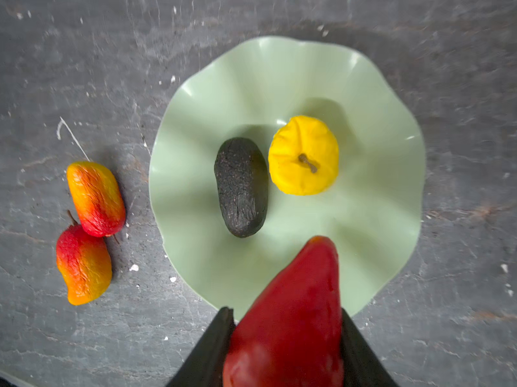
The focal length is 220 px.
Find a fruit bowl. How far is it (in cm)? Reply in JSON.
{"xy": [276, 78], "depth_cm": 18.7}
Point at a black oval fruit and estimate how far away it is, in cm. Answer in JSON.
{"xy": [240, 168], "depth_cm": 19.7}
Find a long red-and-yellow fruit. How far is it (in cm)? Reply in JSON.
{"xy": [93, 186], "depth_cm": 23.2}
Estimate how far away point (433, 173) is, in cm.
21.9
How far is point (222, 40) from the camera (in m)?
0.235
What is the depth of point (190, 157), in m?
0.202
